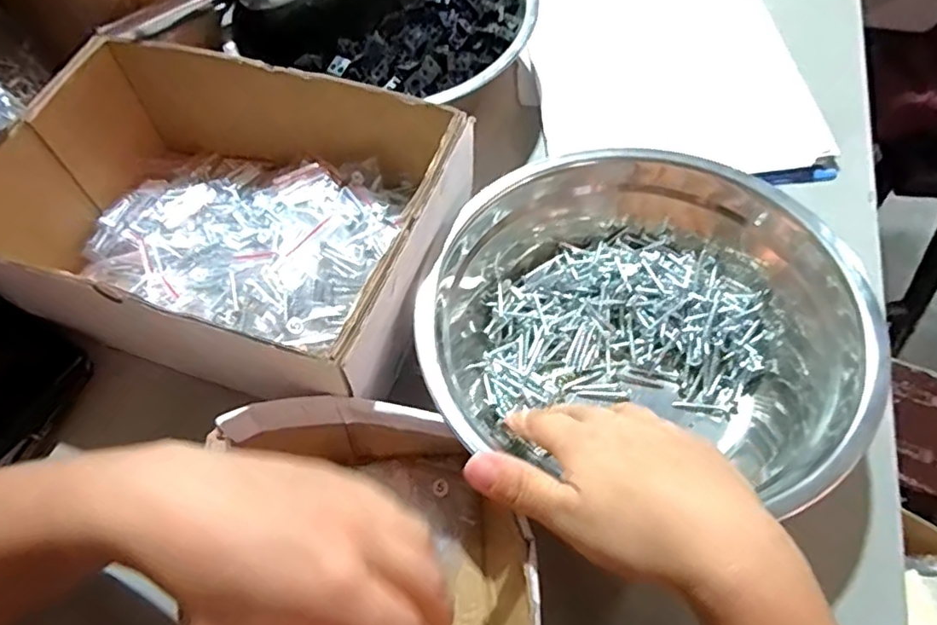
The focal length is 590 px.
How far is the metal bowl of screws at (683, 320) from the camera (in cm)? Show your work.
Edge pixels: (413, 335), (888, 335)
Actual span ≈ 29.7 cm
Span in the image = 888 - 413 = 475 px
Distance = focal length · actual span / span in the image = 590 · 29.7 / 475 = 36.9 cm
